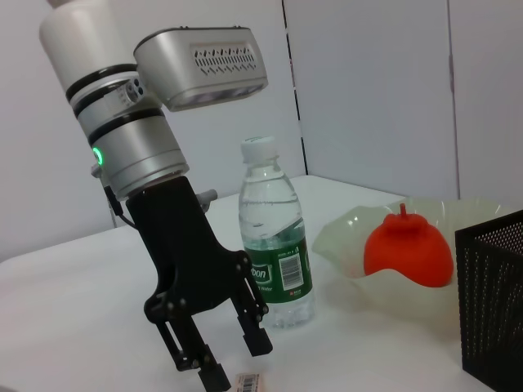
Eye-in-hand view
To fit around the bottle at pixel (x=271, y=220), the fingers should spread 5.8 centimetres.
